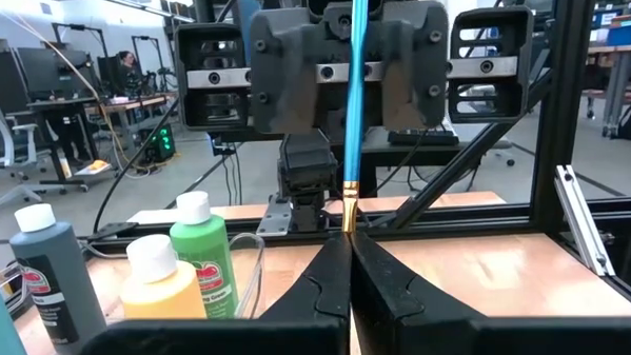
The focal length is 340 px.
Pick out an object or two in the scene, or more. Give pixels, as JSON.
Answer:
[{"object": "blue brush", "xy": [357, 91]}]

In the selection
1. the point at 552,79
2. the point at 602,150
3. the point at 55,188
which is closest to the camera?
the point at 552,79

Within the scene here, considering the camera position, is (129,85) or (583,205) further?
(129,85)

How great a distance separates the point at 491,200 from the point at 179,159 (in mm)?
4470

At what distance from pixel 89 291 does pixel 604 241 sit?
692 millimetres

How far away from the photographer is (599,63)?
13.157 ft

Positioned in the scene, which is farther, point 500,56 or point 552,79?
point 552,79

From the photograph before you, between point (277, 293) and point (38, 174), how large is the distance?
475.5 centimetres

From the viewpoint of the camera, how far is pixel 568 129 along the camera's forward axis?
0.465 m

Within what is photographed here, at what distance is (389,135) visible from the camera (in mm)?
837

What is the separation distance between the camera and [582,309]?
1.181ft

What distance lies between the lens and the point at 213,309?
304mm

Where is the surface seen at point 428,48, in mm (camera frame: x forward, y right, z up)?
(160, 53, 60)

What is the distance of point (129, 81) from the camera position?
4585mm

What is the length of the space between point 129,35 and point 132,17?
267 millimetres

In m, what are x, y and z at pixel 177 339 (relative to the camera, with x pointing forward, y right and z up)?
(0.035, -0.014, -0.017)

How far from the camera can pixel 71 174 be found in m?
3.743

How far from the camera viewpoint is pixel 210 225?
0.301m
